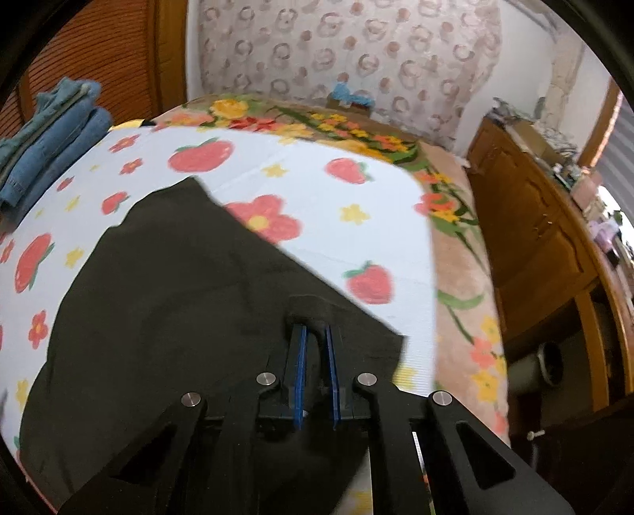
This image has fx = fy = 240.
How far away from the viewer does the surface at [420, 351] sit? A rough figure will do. 18 centimeters
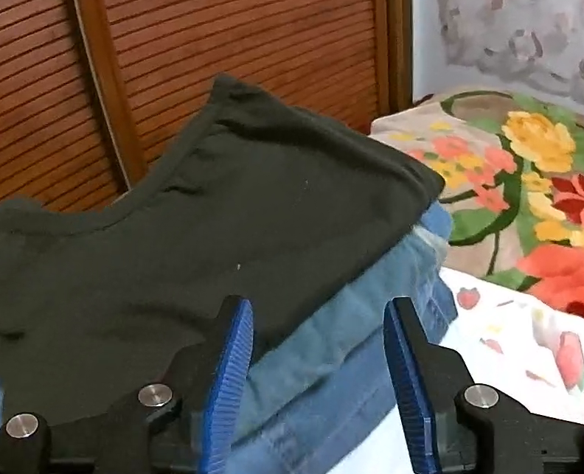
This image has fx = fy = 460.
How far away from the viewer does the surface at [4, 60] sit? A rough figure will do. 56 centimeters
